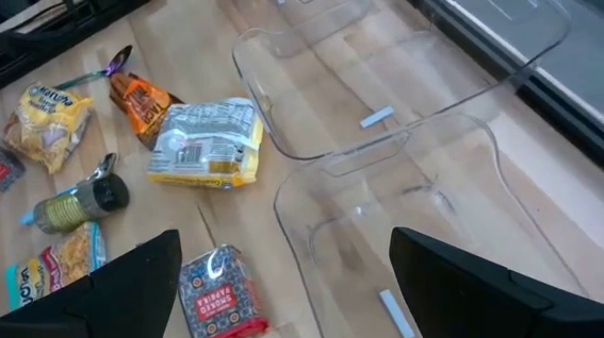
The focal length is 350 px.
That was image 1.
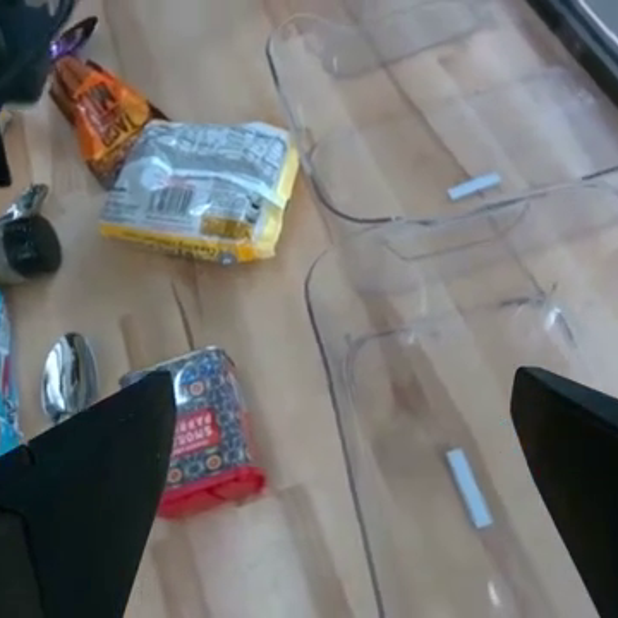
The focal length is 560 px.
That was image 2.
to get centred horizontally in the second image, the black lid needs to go right.
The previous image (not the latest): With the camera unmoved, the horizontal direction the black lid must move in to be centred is right.
